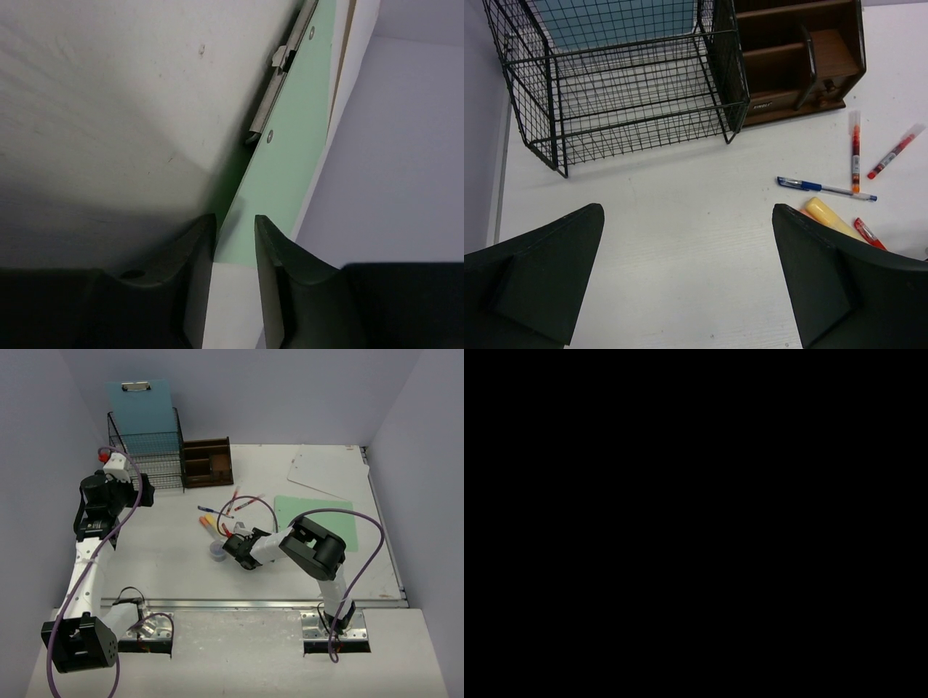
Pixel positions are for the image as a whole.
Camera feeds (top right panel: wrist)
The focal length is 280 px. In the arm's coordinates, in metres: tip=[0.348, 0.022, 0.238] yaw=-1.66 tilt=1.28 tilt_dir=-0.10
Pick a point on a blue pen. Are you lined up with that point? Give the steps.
Blue pen: pixel (826, 188)
Spot straight below the gripper: (685, 262)
Offset right in the picture: about 0.206 m
Offset up in the picture: about 0.105 m
Picture right, in the arm's axes = (cos(yaw), sin(yaw)) = (cos(-1.66), sin(-1.66)) = (-0.089, -0.996)
Picture up, in the arm's axes = (-sin(yaw), cos(yaw)) = (0.996, -0.089)
Move = offset right * picture right + offset up * picture up = 0.206 * (-0.089, -0.996) + 0.105 * (0.996, -0.089) = (0.086, -0.215) m
Target = tip + move = (0.348, 0.022) + (0.086, -0.215) = (0.434, -0.193) m
Distance to move = sqrt(0.086^2 + (-0.215)^2) = 0.232 m
Lined up (within 0.02 m)? 0.232 >= 0.02, so no
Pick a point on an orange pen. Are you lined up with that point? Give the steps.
Orange pen: pixel (856, 150)
Spot straight below the gripper: (685, 262)
Offset right in the picture: about 0.262 m
Offset up in the picture: about 0.167 m
Picture right, in the arm's axes = (cos(yaw), sin(yaw)) = (cos(-1.66), sin(-1.66)) = (-0.089, -0.996)
Picture up, in the arm's axes = (-sin(yaw), cos(yaw)) = (0.996, -0.089)
Move = offset right * picture right + offset up * picture up = 0.262 * (-0.089, -0.996) + 0.167 * (0.996, -0.089) = (0.143, -0.276) m
Target = tip + move = (0.348, 0.022) + (0.143, -0.276) = (0.491, -0.254) m
Distance to move = sqrt(0.143^2 + (-0.276)^2) = 0.311 m
Lined up (within 0.02 m)? 0.311 >= 0.02, so no
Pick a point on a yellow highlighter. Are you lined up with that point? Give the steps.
Yellow highlighter: pixel (829, 217)
Spot straight below the gripper: (685, 262)
Offset right in the picture: about 0.197 m
Offset up in the picture: about 0.058 m
Picture right, in the arm's axes = (cos(yaw), sin(yaw)) = (cos(-1.66), sin(-1.66)) = (-0.089, -0.996)
Picture up, in the arm's axes = (-sin(yaw), cos(yaw)) = (0.996, -0.089)
Move = offset right * picture right + offset up * picture up = 0.197 * (-0.089, -0.996) + 0.058 * (0.996, -0.089) = (0.040, -0.201) m
Target = tip + move = (0.348, 0.022) + (0.040, -0.201) = (0.388, -0.179) m
Distance to move = sqrt(0.040^2 + (-0.201)^2) = 0.205 m
Lined up (within 0.02 m)? 0.205 >= 0.02, so no
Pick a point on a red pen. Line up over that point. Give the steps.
Red pen: pixel (895, 152)
Spot straight below the gripper: (685, 262)
Offset right in the picture: about 0.326 m
Offset up in the picture: about 0.166 m
Picture right, in the arm's axes = (cos(yaw), sin(yaw)) = (cos(-1.66), sin(-1.66)) = (-0.089, -0.996)
Picture up, in the arm's axes = (-sin(yaw), cos(yaw)) = (0.996, -0.089)
Move = offset right * picture right + offset up * picture up = 0.326 * (-0.089, -0.996) + 0.166 * (0.996, -0.089) = (0.136, -0.339) m
Target = tip + move = (0.348, 0.022) + (0.136, -0.339) = (0.484, -0.317) m
Distance to move = sqrt(0.136^2 + (-0.339)^2) = 0.365 m
Already lined up (within 0.02 m)? 0.365 >= 0.02, so no
